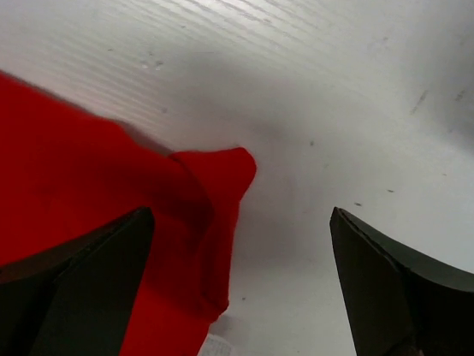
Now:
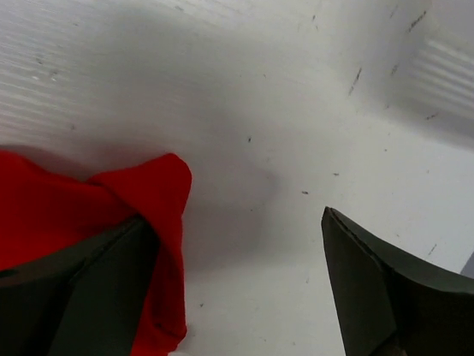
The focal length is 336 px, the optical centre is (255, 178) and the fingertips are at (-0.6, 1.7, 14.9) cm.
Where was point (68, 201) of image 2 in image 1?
[151, 169]
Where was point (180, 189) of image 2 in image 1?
[244, 178]
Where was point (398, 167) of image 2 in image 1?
[456, 194]
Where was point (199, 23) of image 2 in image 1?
[282, 35]
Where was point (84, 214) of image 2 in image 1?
[162, 183]
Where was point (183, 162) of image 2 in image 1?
[250, 155]
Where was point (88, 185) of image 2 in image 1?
[169, 160]
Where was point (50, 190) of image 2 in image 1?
[139, 157]
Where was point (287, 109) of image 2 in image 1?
[350, 121]
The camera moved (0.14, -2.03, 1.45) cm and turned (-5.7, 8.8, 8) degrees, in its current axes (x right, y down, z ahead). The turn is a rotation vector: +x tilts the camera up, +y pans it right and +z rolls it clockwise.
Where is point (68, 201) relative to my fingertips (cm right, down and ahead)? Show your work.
In image 1: (151, 169)
Lens distortion: small
Without the rotation = (151, 169) rotated by (5.7, -8.8, -8) degrees = (88, 153)
Parallax in y = 153 - 201 = -48 px
Pixels from centre = 153 - 178 = -25 px
Depth = (focal length * move down - pixels from centre * move ahead) / parallax = (336 * (-2.03) - (-25) * 1.45) / (-48) = (-682.08 - (-36.25)) / (-48) = -645.83 / (-48) = 13.5 cm
Right of the camera = (x - centre x) * depth / focal length = (68 - 255) * 13.5 / 336 = -7.5 cm
Down from the camera = (y - centre y) * depth / focal length = (201 - 178) * 13.5 / 336 = 0.9 cm
From the fingertips = (right, down, depth) - fingertips = (-7.5, 0.9, 13.5) - (-0.6, 1.7, 14.9) = (-6.9, -0.8, -1.4) cm
Between the fingers? no
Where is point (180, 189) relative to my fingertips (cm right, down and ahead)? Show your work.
In image 1: (244, 178)
Lens distortion: small
Without the rotation = (244, 178) rotated by (5.7, -8.8, -8) degrees = (189, 149)
Parallax in y = 149 - 189 = -40 px
Pixels from centre = 149 - 178 = -29 px
Depth = (focal length * move down - pixels from centre * move ahead) / parallax = (336 * (-2.03) - (-29) * 1.45) / (-40) = (-682.08 - (-42.05)) / (-40) = -640.03 / (-40) = 16.0 cm
Right of the camera = (x - centre x) * depth / focal length = (180 - 255) * 16.0 / 336 = -3.6 cm
Down from the camera = (y - centre y) * depth / focal length = (189 - 178) * 16.0 / 336 = 0.5 cm
From the fingertips = (right, down, depth) - fingertips = (-3.6, 0.5, 16.0) - (-0.6, 1.7, 14.9) = (-3.0, -1.2, 1.1) cm
Between the fingers? maybe
